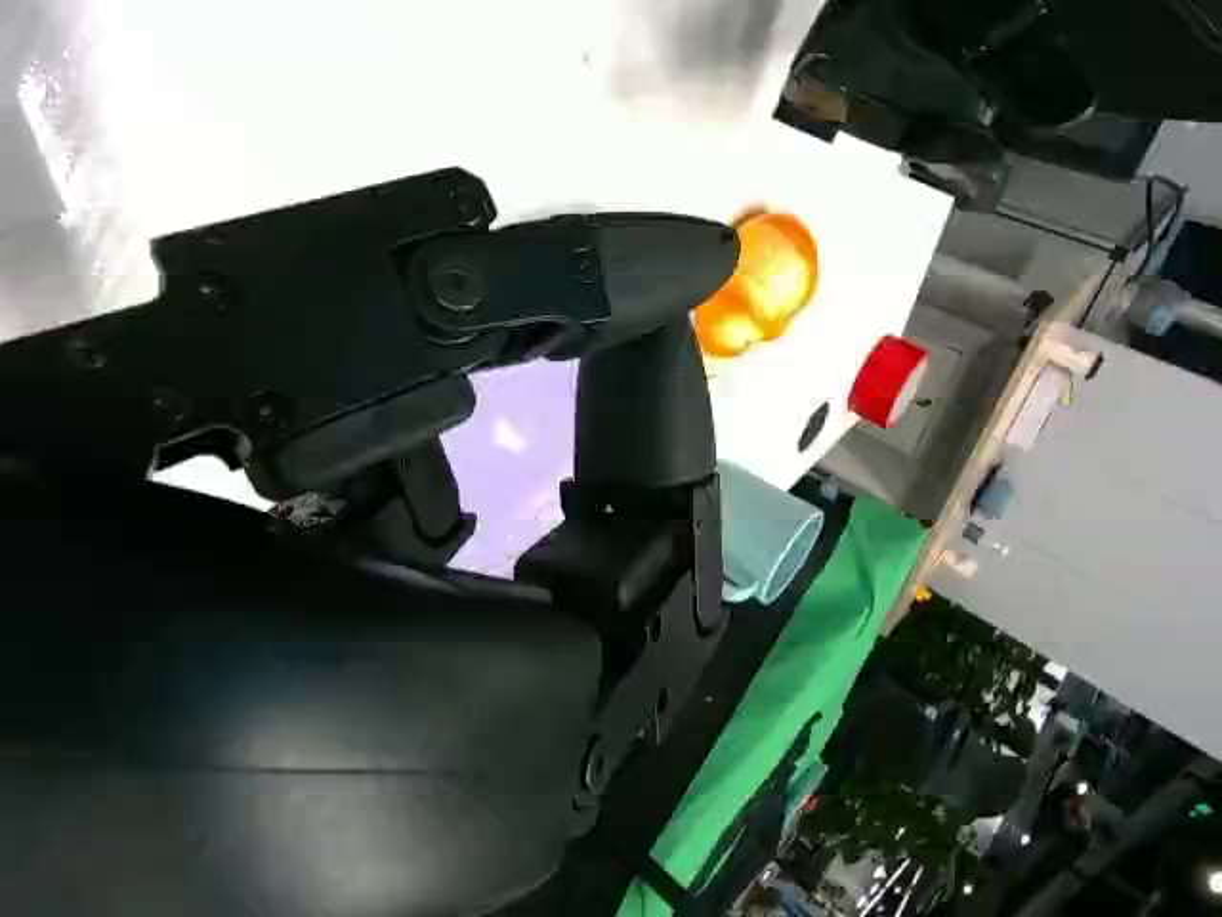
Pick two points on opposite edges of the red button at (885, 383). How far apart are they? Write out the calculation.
Real size: about 9.5 cm
Edge pixels: (867, 421), (908, 340)
Apparent size = sqrt((908 - 867)^2 + (421 - 340)^2) = 91 px
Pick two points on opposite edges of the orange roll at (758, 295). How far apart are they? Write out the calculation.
Real size: about 8.7 cm
Edge pixels: (730, 358), (795, 215)
Apparent size = sqrt((795 - 730)^2 + (358 - 215)^2) = 157 px
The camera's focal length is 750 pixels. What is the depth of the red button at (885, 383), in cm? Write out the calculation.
Distance from the camera = focal length * real size / apparent size = 750 * 9.5 / 91 = 78.3 cm
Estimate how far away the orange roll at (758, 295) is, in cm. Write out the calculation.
Distance from the camera = focal length * real size / apparent size = 750 * 8.7 / 157 = 41.6 cm
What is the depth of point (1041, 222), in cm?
222.1
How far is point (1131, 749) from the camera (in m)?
3.753
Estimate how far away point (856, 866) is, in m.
4.099
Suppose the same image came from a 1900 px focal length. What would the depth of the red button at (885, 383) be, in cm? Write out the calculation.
Distance from the camera = focal length * real size / apparent size = 1900 * 9.5 / 91 = 198.4 cm
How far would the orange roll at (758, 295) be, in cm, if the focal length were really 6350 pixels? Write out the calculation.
Distance from the camera = focal length * real size / apparent size = 6350 * 8.7 / 157 = 351.9 cm
